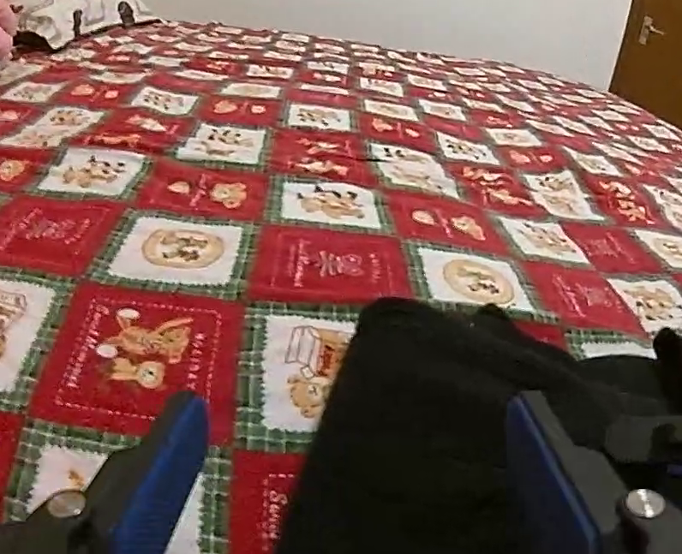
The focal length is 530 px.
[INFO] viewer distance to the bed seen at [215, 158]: 45.4 cm
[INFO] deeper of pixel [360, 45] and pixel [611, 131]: pixel [360, 45]
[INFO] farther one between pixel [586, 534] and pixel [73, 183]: pixel [73, 183]
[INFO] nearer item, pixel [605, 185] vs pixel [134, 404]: pixel [134, 404]
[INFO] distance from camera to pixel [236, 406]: 23.0 cm
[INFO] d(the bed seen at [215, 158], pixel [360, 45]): 106.9 cm
